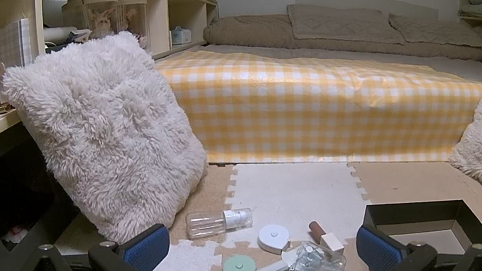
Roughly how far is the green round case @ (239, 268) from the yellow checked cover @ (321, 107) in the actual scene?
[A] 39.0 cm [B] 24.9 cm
A
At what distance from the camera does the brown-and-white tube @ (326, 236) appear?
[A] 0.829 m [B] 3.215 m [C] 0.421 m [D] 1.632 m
C
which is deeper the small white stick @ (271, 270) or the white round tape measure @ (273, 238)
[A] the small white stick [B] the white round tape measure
B
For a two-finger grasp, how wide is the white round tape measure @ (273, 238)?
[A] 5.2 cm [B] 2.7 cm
A
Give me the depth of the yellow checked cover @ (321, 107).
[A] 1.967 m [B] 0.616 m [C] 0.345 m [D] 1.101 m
B
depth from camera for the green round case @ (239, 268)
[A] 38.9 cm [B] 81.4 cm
A
